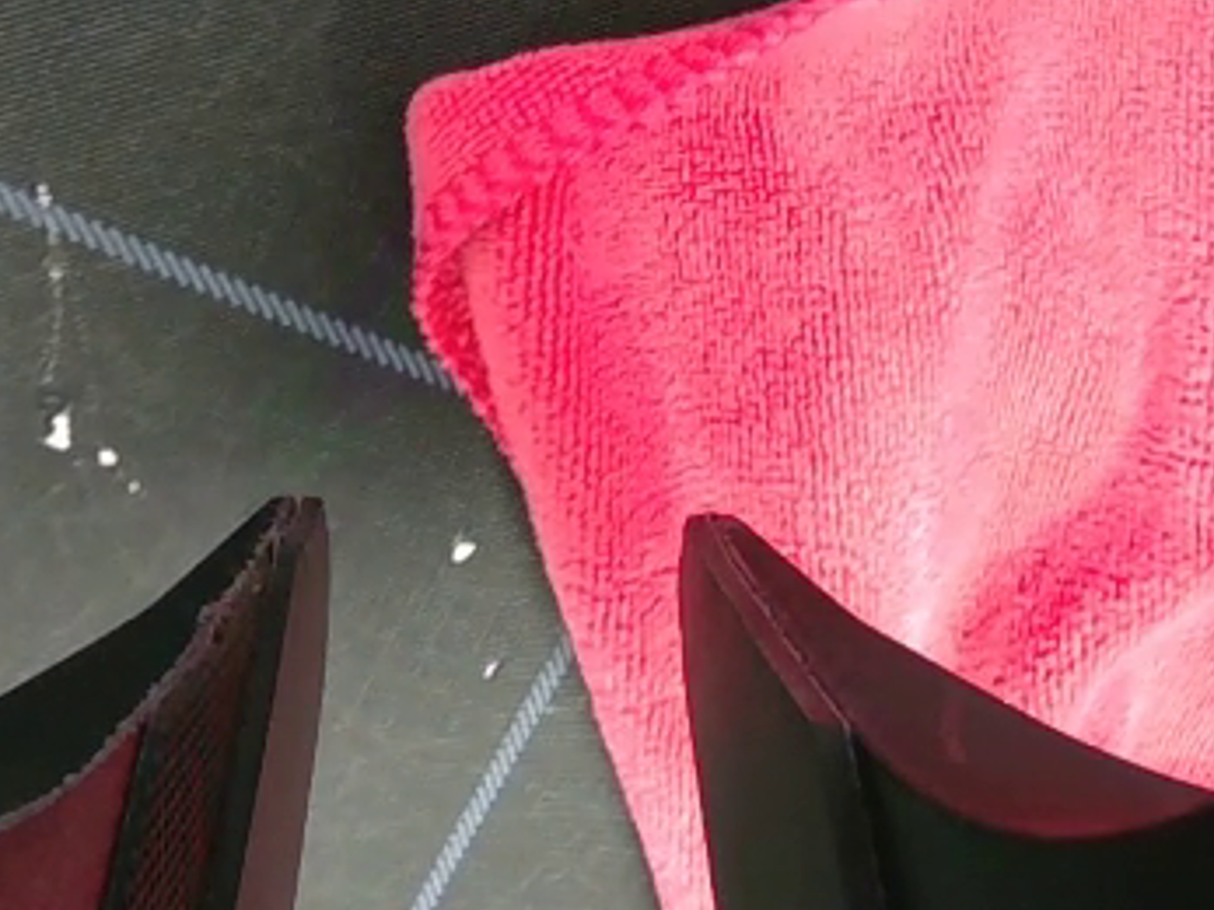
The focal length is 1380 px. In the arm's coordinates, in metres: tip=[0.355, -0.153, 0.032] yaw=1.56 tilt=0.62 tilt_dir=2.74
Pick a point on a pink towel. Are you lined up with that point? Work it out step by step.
Pink towel: at (1054, 264)
Where the gripper would land if lowered vertically: (457, 476)
Offset right in the picture ≈ 0.072 m
Offset up in the picture ≈ 0.026 m
Picture right, in the arm's axes = (cos(yaw), sin(yaw)) = (cos(1.56), sin(1.56)) = (0.011, 1.000)
Picture up, in the arm's axes = (-sin(yaw), cos(yaw)) = (-1.000, 0.011)
Move = offset right * picture right + offset up * picture up = 0.072 * (0.011, 1.000) + 0.026 * (-1.000, 0.011) = (-0.025, 0.072) m
Target = tip + move = (0.355, -0.153) + (-0.025, 0.072) = (0.330, -0.081) m
Length of the move = sqrt((-0.025)^2 + 0.072^2) = 0.076 m
Lined up (within 0.02 m)? 0.076 >= 0.02, so no
